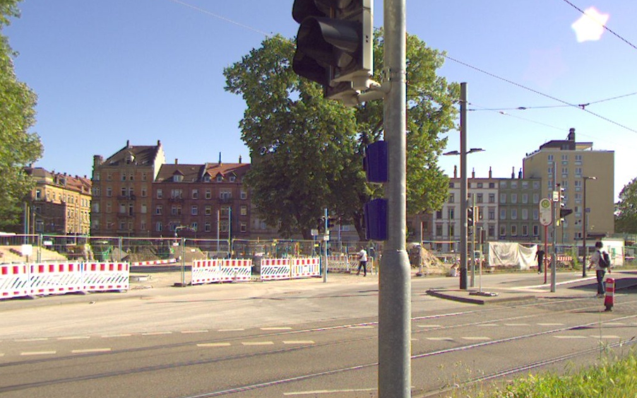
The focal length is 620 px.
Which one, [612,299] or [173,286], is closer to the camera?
[612,299]

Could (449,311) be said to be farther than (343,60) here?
Yes

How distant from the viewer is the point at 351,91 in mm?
3211

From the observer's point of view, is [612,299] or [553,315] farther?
[612,299]

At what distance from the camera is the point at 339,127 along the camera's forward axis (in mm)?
47605

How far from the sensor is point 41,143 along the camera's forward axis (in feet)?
145

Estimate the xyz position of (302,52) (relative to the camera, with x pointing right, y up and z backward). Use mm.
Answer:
(-73, 646, -2895)

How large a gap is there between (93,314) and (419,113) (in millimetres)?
47848

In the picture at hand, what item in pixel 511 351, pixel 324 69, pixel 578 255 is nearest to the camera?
pixel 324 69

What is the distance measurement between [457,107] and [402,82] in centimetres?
2053

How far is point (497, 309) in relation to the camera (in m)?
14.7

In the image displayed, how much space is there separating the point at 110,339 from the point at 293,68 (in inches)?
300

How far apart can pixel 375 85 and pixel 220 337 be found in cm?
741

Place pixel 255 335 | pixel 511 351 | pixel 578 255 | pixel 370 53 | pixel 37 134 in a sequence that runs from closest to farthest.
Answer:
pixel 370 53
pixel 511 351
pixel 255 335
pixel 37 134
pixel 578 255

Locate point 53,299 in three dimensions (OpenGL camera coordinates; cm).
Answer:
(-762, -277, -1757)

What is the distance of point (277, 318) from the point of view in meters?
12.5

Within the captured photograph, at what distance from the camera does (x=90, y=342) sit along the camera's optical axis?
9.25 meters

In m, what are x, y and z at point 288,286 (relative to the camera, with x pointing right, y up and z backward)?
(-1.15, -3.25, -23.99)

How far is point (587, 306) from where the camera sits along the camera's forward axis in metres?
15.8

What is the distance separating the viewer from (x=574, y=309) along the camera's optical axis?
48.9 feet

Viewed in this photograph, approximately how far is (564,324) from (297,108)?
127 feet

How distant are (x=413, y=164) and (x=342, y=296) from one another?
4148 centimetres

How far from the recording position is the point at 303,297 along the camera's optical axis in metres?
17.9
